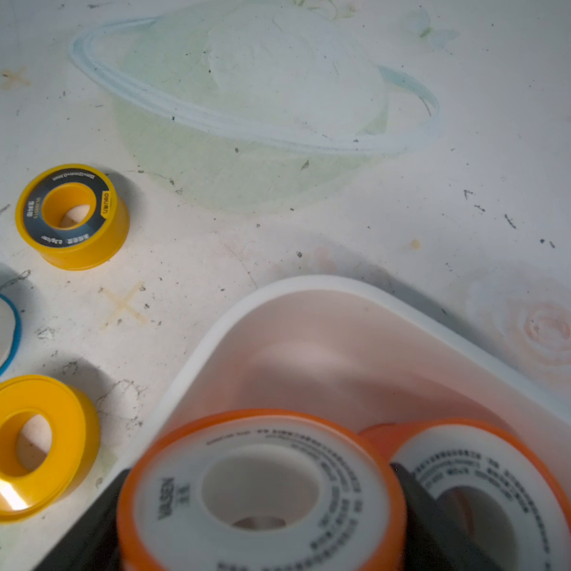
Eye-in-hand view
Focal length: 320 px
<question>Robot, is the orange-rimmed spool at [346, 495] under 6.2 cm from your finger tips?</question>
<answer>yes</answer>
